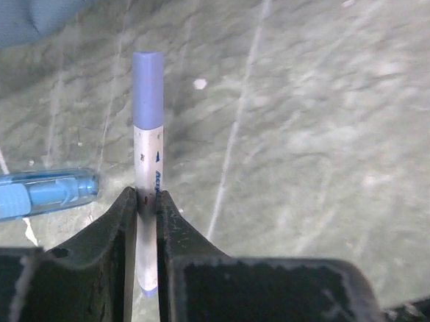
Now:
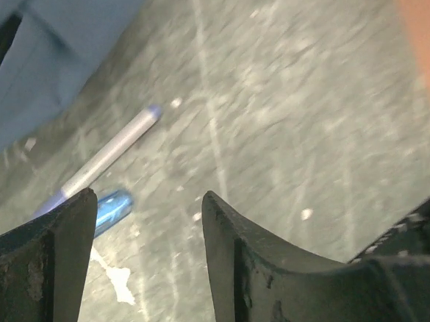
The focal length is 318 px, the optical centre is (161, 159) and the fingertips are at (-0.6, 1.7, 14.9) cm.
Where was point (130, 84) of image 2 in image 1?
[149, 35]
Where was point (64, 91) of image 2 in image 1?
[46, 9]
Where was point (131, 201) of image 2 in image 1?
[97, 187]
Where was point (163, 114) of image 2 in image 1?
[178, 92]
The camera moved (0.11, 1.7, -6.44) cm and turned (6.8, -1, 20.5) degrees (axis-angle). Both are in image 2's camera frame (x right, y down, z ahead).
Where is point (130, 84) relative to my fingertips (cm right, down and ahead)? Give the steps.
In image 1: (149, 35)
Lens distortion: small
Corrected for the turn = (149, 35) rotated by (-6.8, 1, -20.5) degrees = (120, 87)
Disparity in x = 120 - 130 = -10 px
Pixels from centre = 120 - 161 = -41 px
Depth = (focal length * move right - pixels from centre * move ahead) / disparity = (318 * 0.11 - (-41) * (-6.44)) / (-10) = (34.98 - 264.04) / (-10) = -229.06 / (-10) = 22.9 cm
Right of the camera = (x - centre x) * depth / focal length = (130 - 161) * 22.9 / 318 = -2.2 cm
Down from the camera = (y - centre y) * depth / focal length = (84 - 159) * 22.9 / 318 = -5.4 cm
From the fingertips = (right, down, depth) - fingertips = (-2.2, -5.4, 22.9) - (-0.6, 1.7, 14.9) = (-1.6, -7.1, 8.0) cm
If I closed now, would that point be between the fingertips? no
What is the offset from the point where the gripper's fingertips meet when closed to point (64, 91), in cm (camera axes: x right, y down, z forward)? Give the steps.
In image 1: (46, 9)
Lens distortion: small
Corrected for the turn = (46, 9) rotated by (-6.8, 1, -20.5) degrees = (20, 99)
Disparity in x = 20 - 64 = -44 px
Pixels from centre = 20 - 161 = -141 px
Depth = (focal length * move right - pixels from centre * move ahead) / disparity = (318 * 0.11 - (-141) * (-6.44)) / (-44) = (34.98 - 908.04) / (-44) = -873.06 / (-44) = 19.8 cm
Right of the camera = (x - centre x) * depth / focal length = (64 - 161) * 19.8 / 318 = -6.0 cm
Down from the camera = (y - centre y) * depth / focal length = (91 - 159) * 19.8 / 318 = -4.2 cm
From the fingertips = (right, down, depth) - fingertips = (-6.0, -4.2, 19.8) - (-0.6, 1.7, 14.9) = (-5.4, -5.9, 4.9) cm
If I closed now, would that point be between the fingertips? no
